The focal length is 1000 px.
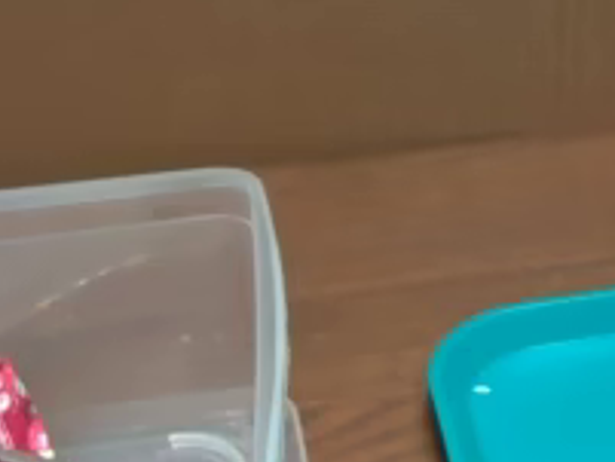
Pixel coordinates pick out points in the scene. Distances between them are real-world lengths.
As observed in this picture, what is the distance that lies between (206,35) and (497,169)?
18.2cm

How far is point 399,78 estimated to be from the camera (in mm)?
602

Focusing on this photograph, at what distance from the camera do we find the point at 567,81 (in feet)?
1.980

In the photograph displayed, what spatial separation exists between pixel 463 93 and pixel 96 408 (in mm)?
312

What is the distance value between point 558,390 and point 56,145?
35.1cm

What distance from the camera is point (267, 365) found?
0.250 metres

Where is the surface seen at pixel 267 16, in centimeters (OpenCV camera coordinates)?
(-1.9, -12.1, 58.4)

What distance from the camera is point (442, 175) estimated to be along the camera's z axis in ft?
1.928

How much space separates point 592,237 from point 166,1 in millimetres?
267

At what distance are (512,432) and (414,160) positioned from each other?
268 millimetres

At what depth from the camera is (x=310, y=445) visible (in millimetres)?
384

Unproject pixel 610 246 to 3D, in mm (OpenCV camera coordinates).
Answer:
(154, 7, 490)

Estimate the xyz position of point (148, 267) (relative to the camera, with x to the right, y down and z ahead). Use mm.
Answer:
(-53, 13, 364)

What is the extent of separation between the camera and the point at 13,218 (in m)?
0.358

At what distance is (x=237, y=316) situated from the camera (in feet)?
1.221

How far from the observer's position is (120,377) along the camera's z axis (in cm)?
38.8

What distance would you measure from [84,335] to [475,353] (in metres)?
0.149

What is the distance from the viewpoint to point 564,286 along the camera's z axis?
46.2 centimetres
